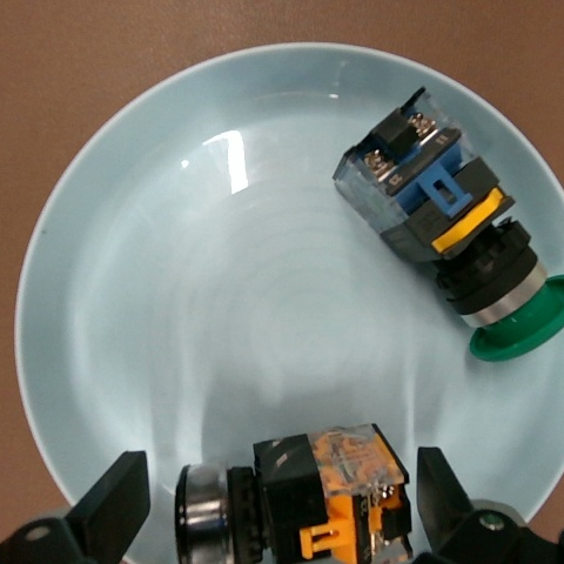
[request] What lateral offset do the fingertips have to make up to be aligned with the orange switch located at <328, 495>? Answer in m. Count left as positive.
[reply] -0.014
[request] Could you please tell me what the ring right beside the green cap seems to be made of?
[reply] Silver-coloured metal
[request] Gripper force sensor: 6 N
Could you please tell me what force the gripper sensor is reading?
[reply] 6 N
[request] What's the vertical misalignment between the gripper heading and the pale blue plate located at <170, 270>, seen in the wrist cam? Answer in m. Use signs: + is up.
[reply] +0.068
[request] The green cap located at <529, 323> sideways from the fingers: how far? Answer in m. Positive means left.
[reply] -0.074
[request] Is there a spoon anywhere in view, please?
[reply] No, there isn't.
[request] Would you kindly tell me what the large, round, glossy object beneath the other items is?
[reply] It is a pale blue plate.
